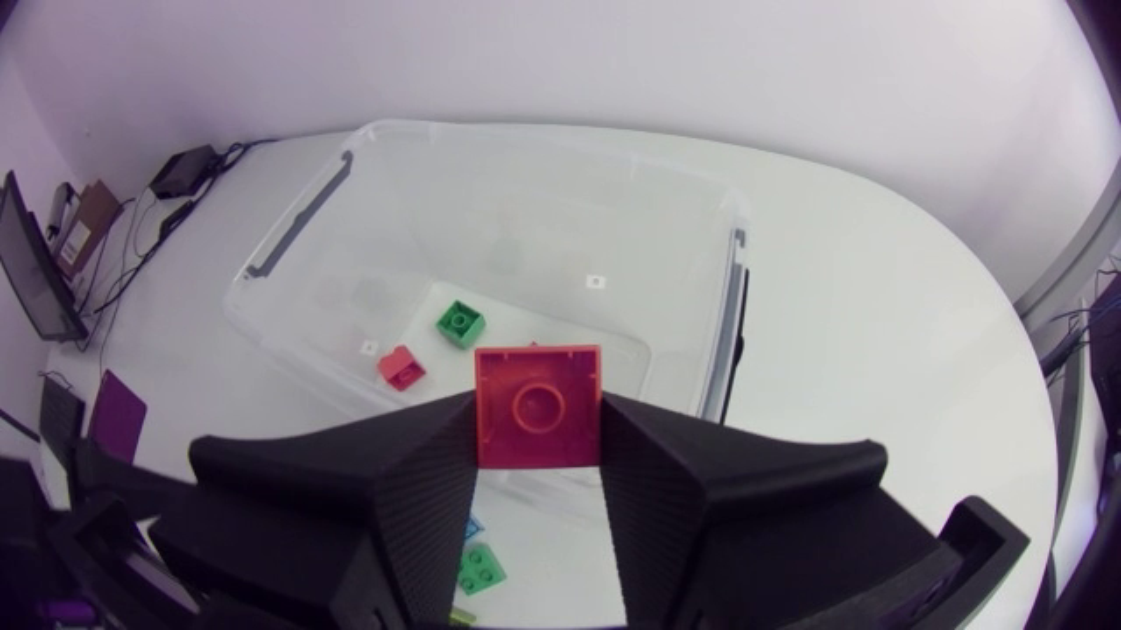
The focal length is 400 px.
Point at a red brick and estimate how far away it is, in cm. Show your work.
Position in the image: (536, 394)
Edges: (538, 347), (538, 468)
Size in pixels = 468 - 347 = 121 px
Actual size ~ 3.2 cm
Distance from the camera = focal length * actual size / size in pixels = 400 * 3.2 / 121 = 10.6 cm
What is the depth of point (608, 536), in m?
0.260
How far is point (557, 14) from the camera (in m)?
0.406
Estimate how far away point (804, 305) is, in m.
0.347
